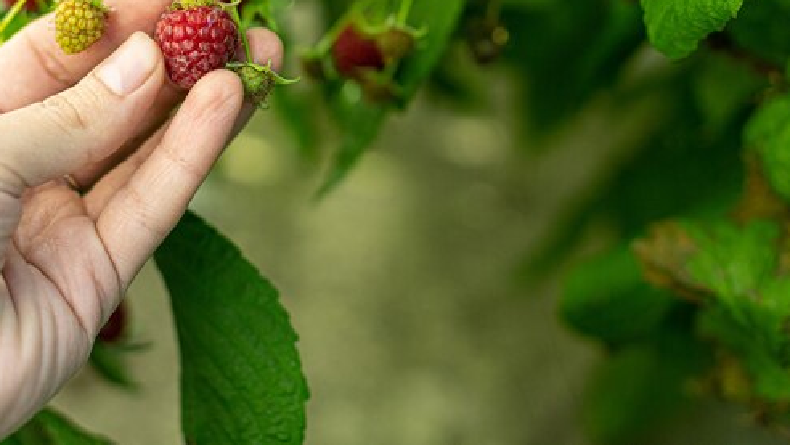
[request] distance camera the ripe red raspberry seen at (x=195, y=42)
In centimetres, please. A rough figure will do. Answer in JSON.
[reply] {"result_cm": 48}
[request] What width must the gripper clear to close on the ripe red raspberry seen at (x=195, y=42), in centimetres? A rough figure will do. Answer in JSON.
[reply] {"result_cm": 2}
